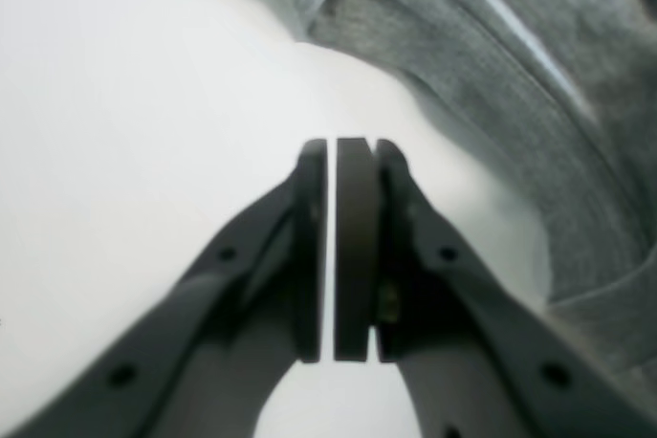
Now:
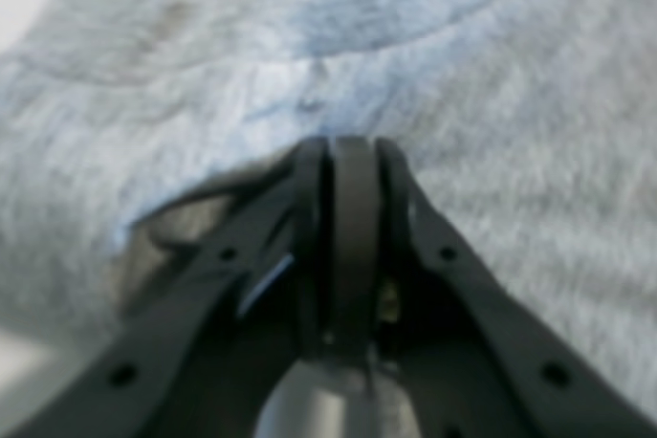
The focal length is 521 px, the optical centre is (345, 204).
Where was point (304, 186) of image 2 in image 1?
on the gripper
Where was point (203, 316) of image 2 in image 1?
on the gripper
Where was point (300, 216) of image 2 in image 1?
on the gripper
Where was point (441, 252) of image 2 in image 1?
on the gripper
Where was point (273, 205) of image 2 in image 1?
on the gripper
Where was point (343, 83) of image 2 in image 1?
out of view
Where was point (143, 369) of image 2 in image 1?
on the gripper
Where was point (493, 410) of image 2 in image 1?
on the gripper
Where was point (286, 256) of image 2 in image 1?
on the gripper
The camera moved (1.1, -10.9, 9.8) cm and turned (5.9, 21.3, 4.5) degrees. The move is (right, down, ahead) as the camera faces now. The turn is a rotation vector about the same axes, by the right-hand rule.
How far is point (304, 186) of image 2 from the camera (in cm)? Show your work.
Match in image 1: it moves with the camera, so can't triangulate
Depth ≈ 9.7 cm
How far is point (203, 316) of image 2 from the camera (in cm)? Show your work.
Match in image 1: it moves with the camera, so can't triangulate
Depth ≈ 7.1 cm
